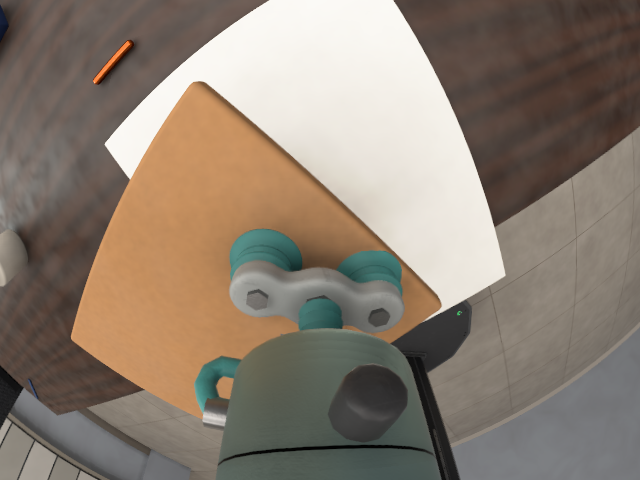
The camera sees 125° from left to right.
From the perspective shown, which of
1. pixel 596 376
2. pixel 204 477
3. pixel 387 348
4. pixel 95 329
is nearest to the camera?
pixel 387 348

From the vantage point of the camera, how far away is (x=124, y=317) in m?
0.15

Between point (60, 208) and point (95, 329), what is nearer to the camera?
point (95, 329)

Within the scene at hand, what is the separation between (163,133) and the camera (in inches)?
3.90

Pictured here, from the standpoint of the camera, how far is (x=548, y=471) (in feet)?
4.97

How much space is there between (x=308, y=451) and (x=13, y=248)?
0.44m

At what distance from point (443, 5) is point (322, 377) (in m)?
0.26

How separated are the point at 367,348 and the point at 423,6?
0.24 metres

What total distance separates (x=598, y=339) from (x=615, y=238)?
123.1cm

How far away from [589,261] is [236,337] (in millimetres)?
1985

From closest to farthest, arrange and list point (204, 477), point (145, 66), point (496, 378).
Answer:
point (145, 66) → point (496, 378) → point (204, 477)

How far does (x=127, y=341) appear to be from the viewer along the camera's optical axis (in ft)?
0.52

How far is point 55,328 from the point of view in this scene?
33.1 centimetres

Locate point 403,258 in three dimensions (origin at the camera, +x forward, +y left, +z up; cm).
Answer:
(27.5, -8.0, -1.8)

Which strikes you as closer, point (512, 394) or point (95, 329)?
point (95, 329)

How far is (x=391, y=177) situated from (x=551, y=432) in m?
3.34

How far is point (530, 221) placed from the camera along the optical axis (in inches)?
43.10

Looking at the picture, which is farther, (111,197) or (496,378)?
(496,378)

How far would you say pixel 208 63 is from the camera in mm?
186

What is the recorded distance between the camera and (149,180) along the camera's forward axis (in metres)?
0.11

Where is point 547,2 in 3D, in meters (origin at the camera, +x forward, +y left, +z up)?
(0.151, -0.216, 0.225)

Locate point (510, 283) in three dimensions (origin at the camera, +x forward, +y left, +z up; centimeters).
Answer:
(126.0, -96.5, -22.0)

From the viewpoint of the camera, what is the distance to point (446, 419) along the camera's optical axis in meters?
1.94
